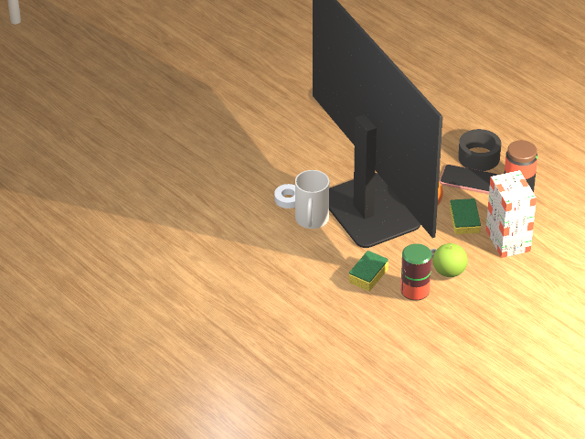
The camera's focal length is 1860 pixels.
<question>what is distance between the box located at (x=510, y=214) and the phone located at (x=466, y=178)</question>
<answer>Measured in 3D, the distance from the box located at (x=510, y=214) to the phone located at (x=466, y=178) is 30 centimetres.</answer>
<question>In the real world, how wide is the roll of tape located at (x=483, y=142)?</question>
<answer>A gripper closing on the roll of tape located at (x=483, y=142) needs an opening of about 10 centimetres.</answer>
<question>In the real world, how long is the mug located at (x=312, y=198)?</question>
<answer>The estimate for the length of the mug located at (x=312, y=198) is 14 centimetres.</answer>
